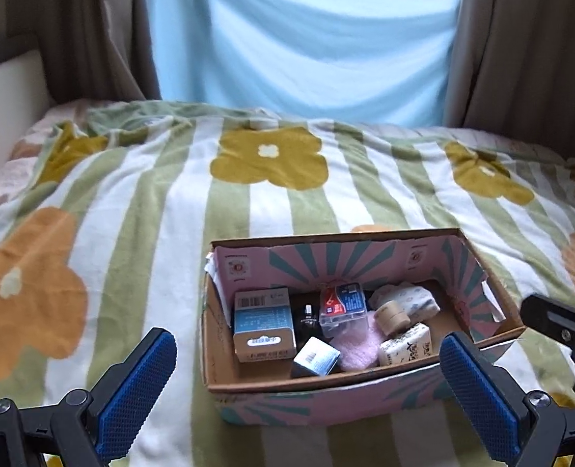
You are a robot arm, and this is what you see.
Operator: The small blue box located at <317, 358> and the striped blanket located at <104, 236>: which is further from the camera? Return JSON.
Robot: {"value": "striped blanket"}
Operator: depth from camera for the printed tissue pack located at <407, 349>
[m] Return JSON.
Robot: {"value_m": 0.316}
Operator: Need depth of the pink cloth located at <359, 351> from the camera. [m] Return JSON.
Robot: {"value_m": 0.328}
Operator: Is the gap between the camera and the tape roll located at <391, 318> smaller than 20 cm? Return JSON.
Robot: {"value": false}
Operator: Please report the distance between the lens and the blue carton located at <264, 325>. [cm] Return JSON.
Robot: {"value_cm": 34.6}
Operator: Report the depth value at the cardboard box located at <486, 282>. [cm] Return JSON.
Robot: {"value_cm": 31.4}
